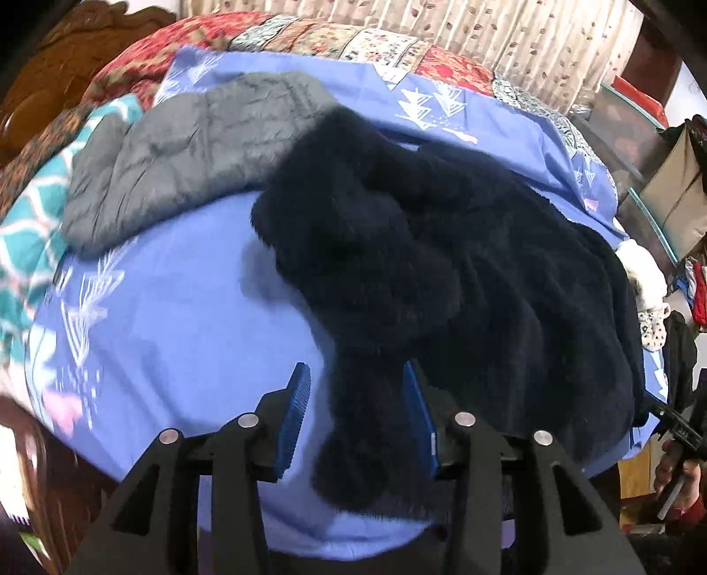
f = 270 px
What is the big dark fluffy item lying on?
A bed with a blue sheet
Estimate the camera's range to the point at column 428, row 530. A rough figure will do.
~18 centimetres
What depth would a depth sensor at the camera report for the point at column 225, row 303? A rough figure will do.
~25 centimetres
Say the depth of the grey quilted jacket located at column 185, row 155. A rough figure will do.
~29 centimetres
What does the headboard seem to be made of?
The headboard seems to be made of carved brown wood.
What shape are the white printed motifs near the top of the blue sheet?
Stacked triangles, like little trees
